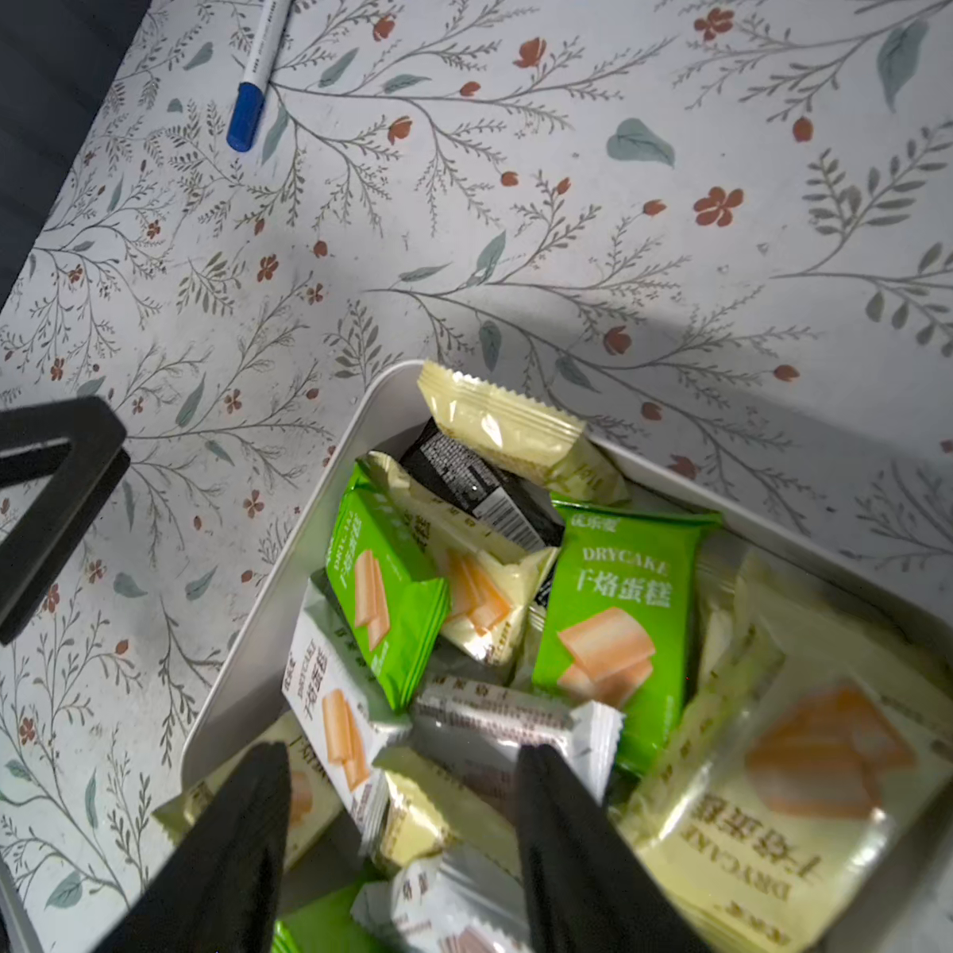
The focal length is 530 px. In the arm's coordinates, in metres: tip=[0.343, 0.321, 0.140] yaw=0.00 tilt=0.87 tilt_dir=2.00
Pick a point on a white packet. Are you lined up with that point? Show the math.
White packet: at (510, 726)
Going straight down, the gripper lands at: (527, 718)
Error right in the image ≈ -0.005 m
Error up in the image ≈ -0.003 m
Image right, in the arm's axes = (cos(yaw), sin(yaw)) = (cos(0.00), sin(0.00)) = (1.000, 0.000)
Image up, in the arm's axes = (-sin(yaw), cos(yaw)) = (0.000, 1.000)
Move = error right × image right + error up × image up = -0.005 × (1.000, 0.000) + (-0.003) × (0.000, 1.000) = (-0.005, -0.003) m
Goal = tip + move = (0.343, 0.321) + (-0.005, -0.003) = (0.338, 0.318) m
Length of the move = √((-0.005)² + (-0.003)²) = 0.006 m
Lined up (within 0.02 m)? 0.006 < 0.02, so yes
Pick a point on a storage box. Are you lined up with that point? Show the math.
Storage box: at (263, 651)
Going straight down, the gripper lands at: (527, 718)
Error right in the image ≈ -0.109 m
Error up in the image ≈ 0.017 m
Image right, in the arm's axes = (cos(yaw), sin(yaw)) = (cos(0.00), sin(0.00)) = (1.000, 0.000)
Image up, in the arm's axes = (-sin(yaw), cos(yaw)) = (0.000, 1.000)
Move = error right × image right + error up × image up = -0.109 × (1.000, 0.000) + 0.017 × (0.000, 1.000) = (-0.109, 0.017) m
Goal = tip + move = (0.343, 0.321) + (-0.109, 0.017) = (0.234, 0.338) m
Length of the move = √((-0.109)² + 0.017²) = 0.110 m
Lined up (within 0.02 m)? 0.110 ≥ 0.02, so no
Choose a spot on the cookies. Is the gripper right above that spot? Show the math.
Cookies: at (615, 601)
Going straight down, the gripper lands at: (527, 718)
Error right in the image ≈ 0.029 m
Error up in the image ≈ 0.033 m
Image right, in the arm's axes = (cos(yaw), sin(yaw)) = (cos(0.00), sin(0.00)) = (1.000, 0.000)
Image up, in the arm's axes = (-sin(yaw), cos(yaw)) = (0.000, 1.000)
Move = error right × image right + error up × image up = 0.029 × (1.000, 0.000) + 0.033 × (0.000, 1.000) = (0.029, 0.033) m
Goal = tip + move = (0.343, 0.321) + (0.029, 0.033) = (0.372, 0.354) m
Length of the move = √(0.029² + 0.033²) = 0.044 m
Lined up (within 0.02 m)? 0.044 ≥ 0.02, so no
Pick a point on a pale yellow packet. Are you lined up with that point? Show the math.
Pale yellow packet: at (501, 421)
Going straight down, the gripper lands at: (527, 718)
Error right in the image ≈ 0.007 m, after correcting for the viewing angle (in raw pixels, the point is left of the landing spot)
Error up in the image ≈ 0.077 m
Image right, in the arm's axes = (cos(yaw), sin(yaw)) = (cos(0.00), sin(0.00)) = (1.000, 0.000)
Image up, in the arm's axes = (-sin(yaw), cos(yaw)) = (0.000, 1.000)
Move = error right × image right + error up × image up = 0.007 × (1.000, 0.000) + 0.077 × (0.000, 1.000) = (0.007, 0.077) m
Goal = tip + move = (0.343, 0.321) + (0.007, 0.077) = (0.350, 0.398) m
Length of the move = √(0.007² + 0.077²) = 0.077 m
Lined up (within 0.02 m)? 0.077 ≥ 0.02, so no
